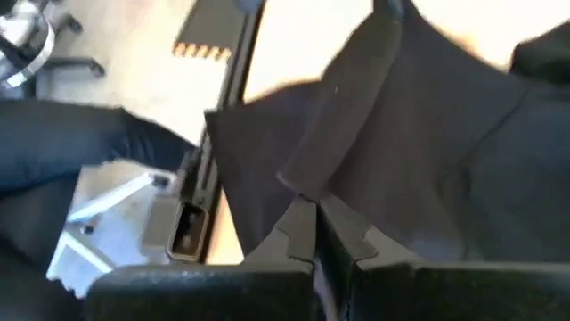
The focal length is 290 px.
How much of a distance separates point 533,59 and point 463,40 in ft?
0.207

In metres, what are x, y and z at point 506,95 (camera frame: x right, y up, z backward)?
(0.199, 0.059, -0.259)

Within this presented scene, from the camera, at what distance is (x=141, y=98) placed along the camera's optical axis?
1.400 meters

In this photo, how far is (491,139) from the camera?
251mm

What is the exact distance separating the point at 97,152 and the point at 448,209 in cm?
70.7

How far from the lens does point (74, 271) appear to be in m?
1.117

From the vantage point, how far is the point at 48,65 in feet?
4.767

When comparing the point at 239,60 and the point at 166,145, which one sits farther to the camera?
the point at 166,145

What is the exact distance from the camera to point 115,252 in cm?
117.8

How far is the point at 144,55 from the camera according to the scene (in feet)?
4.906

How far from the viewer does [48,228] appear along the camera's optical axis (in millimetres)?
675

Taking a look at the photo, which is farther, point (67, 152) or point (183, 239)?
point (67, 152)

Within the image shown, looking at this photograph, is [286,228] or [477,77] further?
[477,77]

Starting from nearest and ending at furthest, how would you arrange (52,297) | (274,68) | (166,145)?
(274,68)
(52,297)
(166,145)

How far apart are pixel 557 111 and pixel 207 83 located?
4.329 ft

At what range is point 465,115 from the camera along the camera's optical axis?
26.0 centimetres

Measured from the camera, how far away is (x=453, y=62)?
0.899 feet

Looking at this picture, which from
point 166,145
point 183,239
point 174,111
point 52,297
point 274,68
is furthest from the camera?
point 174,111

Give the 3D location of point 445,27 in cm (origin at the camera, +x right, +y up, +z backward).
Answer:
(17.0, 14.2, -30.6)

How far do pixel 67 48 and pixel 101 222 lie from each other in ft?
3.457

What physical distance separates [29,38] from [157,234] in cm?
191.8

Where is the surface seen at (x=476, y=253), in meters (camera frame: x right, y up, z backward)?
(0.147, -0.071, -0.222)

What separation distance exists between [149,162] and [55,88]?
115.9 centimetres
